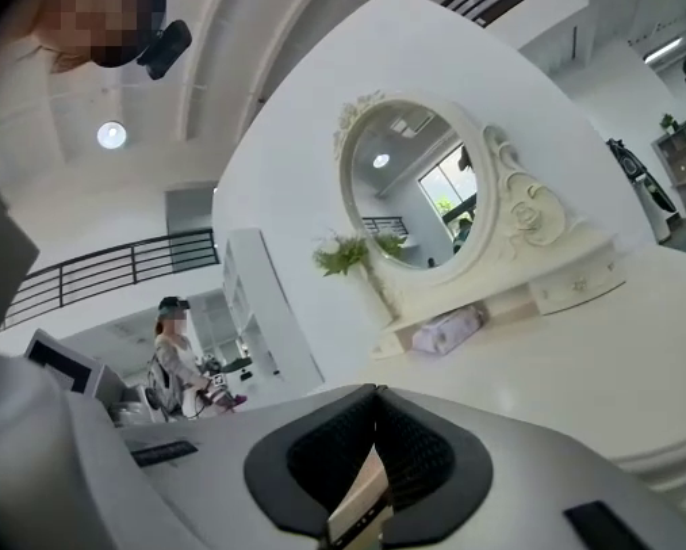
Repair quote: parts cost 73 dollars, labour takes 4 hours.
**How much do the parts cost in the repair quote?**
The parts cost 73 dollars.

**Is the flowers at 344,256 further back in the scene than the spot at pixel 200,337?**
no

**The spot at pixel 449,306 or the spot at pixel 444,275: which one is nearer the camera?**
the spot at pixel 449,306

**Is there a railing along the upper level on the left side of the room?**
Yes, a dark one.

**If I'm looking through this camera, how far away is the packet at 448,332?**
39.1 centimetres

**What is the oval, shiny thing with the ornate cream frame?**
A mirror.

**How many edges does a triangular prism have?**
A triangular prism has nine edges.

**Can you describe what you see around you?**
My black-tipped gripper is in front of a cream dressing table with an ornate mirror, a leafy green plant and a pale purple packet. Behind it is a curved white wall, and to the left a person in a dark cap stands below a railed upper level. The room is bright and white, with a round lamp on the ceiling.

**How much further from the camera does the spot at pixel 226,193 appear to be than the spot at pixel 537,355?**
213.1 centimetres

